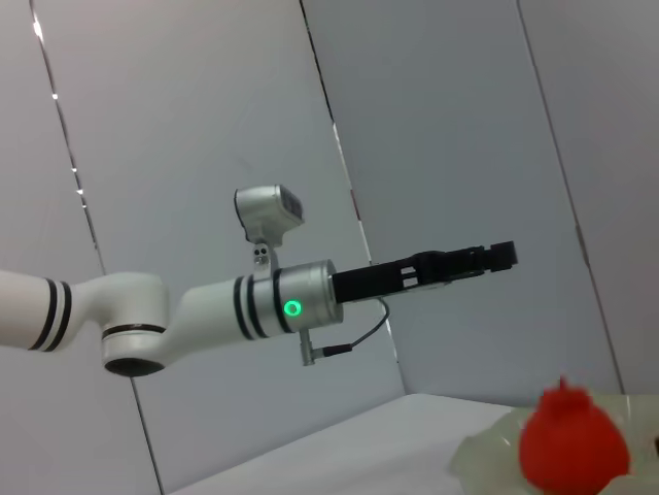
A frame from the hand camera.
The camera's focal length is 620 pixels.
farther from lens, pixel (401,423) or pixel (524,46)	pixel (401,423)
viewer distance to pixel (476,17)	73 cm
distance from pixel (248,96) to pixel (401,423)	53 cm
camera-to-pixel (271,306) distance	53 cm
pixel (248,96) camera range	96 cm
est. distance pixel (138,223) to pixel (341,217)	32 cm
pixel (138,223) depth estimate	86 cm
